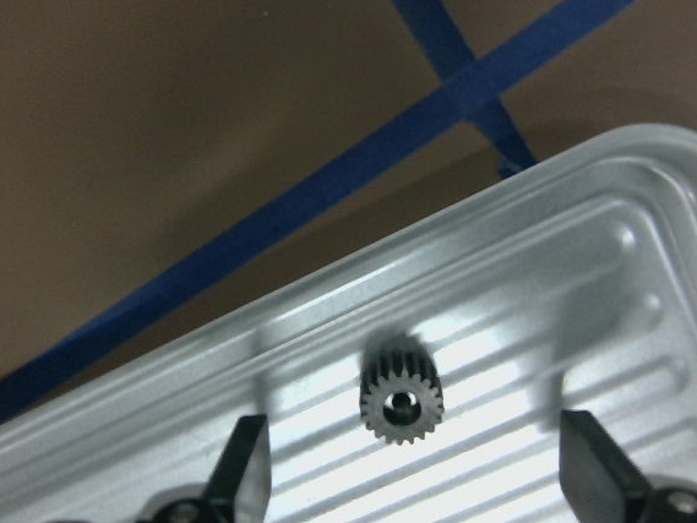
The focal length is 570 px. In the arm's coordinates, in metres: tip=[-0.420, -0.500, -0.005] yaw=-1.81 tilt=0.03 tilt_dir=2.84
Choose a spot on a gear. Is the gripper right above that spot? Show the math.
Gear: at (401, 399)
Going straight down, the gripper lands at: (411, 434)
Offset right in the picture ≈ -0.003 m
Offset up in the picture ≈ 0.016 m
Picture right, in the arm's axes = (cos(yaw), sin(yaw)) = (cos(-1.81), sin(-1.81)) = (-0.237, -0.972)
Picture up, in the arm's axes = (-sin(yaw), cos(yaw)) = (0.972, -0.237)
Move = offset right × picture right + offset up × picture up = -0.003 × (-0.237, -0.972) + 0.016 × (0.972, -0.237) = (0.016, -0.001) m
Target = tip + move = (-0.420, -0.500) + (0.016, -0.001) = (-0.404, -0.501) m
Distance to move = √(0.016² + (-0.001)²) = 0.016 m
Lined up (within 0.02 m)? 0.016 < 0.02, so yes
